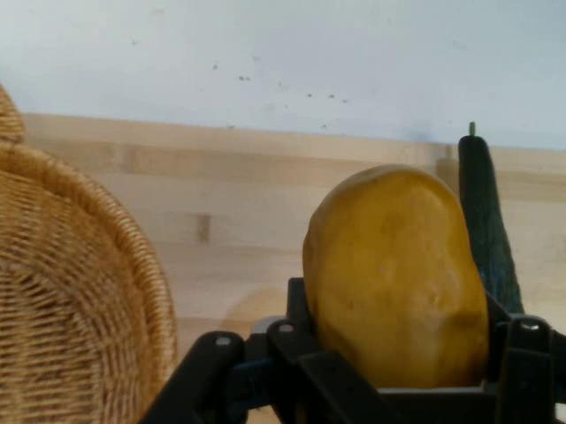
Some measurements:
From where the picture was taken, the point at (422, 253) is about 14.1 cm away.
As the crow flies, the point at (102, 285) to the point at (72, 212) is 4.3 cm.
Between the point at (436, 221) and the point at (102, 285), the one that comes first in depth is the point at (436, 221).
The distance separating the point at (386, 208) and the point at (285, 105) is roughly 28.2 cm.
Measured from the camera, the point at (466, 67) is 44.8 cm away.
